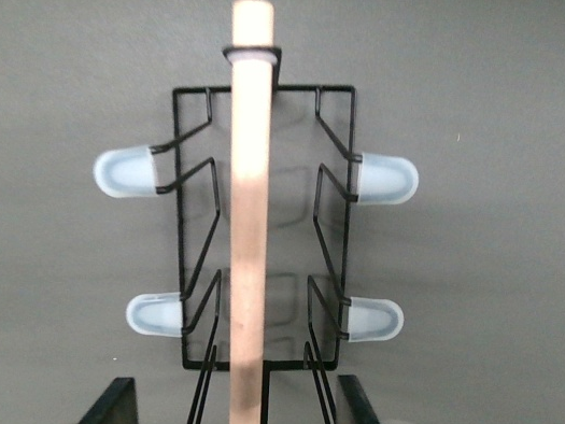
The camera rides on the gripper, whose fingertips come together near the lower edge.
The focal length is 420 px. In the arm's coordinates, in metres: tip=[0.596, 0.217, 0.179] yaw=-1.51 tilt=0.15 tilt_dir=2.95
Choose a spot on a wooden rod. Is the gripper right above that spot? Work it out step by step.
Wooden rod: at (246, 259)
Going straight down, the gripper lands at: (239, 400)
Gap right in the image ~ 0.006 m
Gap up in the image ~ 0.060 m
Image right, in the arm's axes = (cos(yaw), sin(yaw)) = (cos(-1.51), sin(-1.51)) = (0.061, -0.998)
Image up, in the arm's axes = (-sin(yaw), cos(yaw)) = (0.998, 0.061)
Move = gap right * image right + gap up * image up = 0.006 * (0.061, -0.998) + 0.060 * (0.998, 0.061) = (0.060, -0.002) m
Target = tip + move = (0.596, 0.217) + (0.060, -0.002) = (0.656, 0.215) m
Length of the move = sqrt(0.060**2 + (-0.002)**2) = 0.060 m
Lined up (within 0.02 m)? 0.060 >= 0.02, so no
